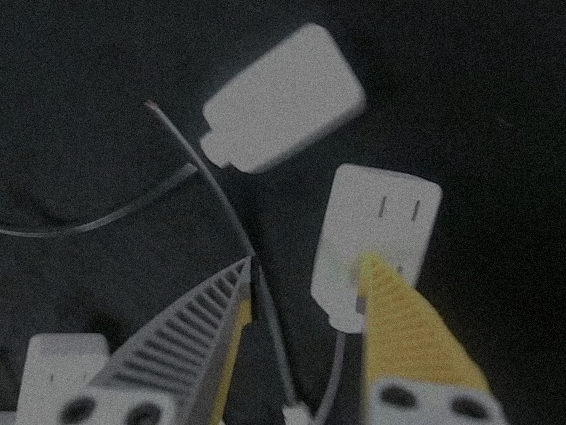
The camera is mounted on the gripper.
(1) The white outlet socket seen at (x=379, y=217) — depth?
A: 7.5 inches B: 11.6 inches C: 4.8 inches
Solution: C
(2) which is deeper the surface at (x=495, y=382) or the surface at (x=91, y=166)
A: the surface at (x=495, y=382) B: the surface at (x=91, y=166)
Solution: B
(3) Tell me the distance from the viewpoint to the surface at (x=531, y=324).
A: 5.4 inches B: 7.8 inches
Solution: A
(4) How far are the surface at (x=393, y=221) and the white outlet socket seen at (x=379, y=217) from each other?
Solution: 0.2 inches
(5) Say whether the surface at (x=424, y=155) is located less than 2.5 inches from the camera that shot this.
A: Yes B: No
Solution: B
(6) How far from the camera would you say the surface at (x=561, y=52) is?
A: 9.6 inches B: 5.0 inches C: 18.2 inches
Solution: B
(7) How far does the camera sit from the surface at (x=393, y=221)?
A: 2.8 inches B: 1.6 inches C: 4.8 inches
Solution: C
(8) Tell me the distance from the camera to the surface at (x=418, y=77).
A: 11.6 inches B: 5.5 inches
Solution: B
